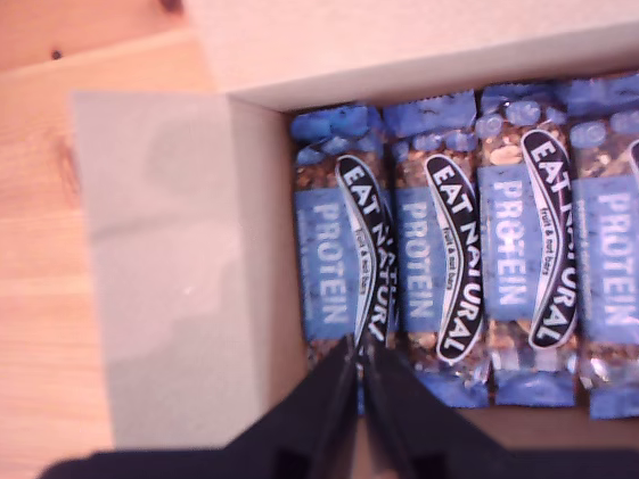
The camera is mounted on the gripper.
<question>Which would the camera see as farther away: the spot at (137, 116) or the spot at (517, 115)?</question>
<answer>the spot at (517, 115)</answer>
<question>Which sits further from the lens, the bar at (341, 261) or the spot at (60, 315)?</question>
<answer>the spot at (60, 315)</answer>
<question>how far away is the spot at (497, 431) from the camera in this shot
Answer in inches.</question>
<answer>8.4 inches</answer>
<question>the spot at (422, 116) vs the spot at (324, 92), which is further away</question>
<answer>the spot at (422, 116)</answer>
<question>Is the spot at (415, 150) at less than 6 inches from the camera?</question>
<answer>no</answer>
